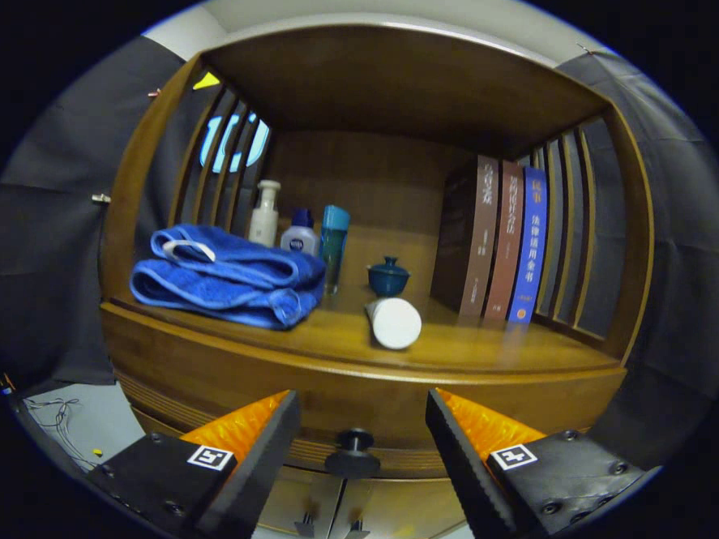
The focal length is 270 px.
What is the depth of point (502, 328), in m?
0.287
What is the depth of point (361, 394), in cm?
15.2
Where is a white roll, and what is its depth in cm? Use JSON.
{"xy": [395, 323], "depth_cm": 18.8}
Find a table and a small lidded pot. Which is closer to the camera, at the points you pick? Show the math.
Table: at (490, 348), depth ≈ 21.5 cm
Small lidded pot: at (388, 275), depth ≈ 39.3 cm
Depths: 21.5 < 39.3
Answer: table
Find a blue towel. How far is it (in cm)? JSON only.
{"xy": [223, 274], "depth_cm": 20.1}
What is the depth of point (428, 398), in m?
0.140
